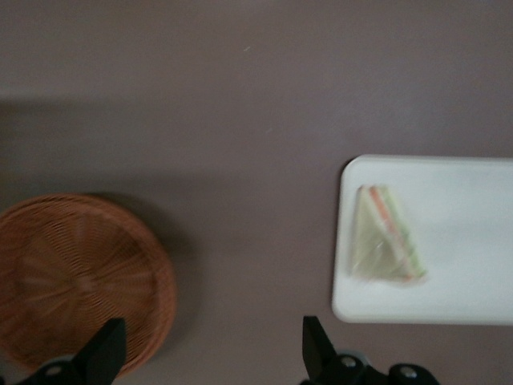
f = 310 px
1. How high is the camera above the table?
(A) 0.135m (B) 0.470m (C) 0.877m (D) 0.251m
(B)
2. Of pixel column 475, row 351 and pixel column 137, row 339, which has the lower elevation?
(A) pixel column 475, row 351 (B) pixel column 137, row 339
(A)
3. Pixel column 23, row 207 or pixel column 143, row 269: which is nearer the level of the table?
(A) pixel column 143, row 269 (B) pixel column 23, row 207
(A)
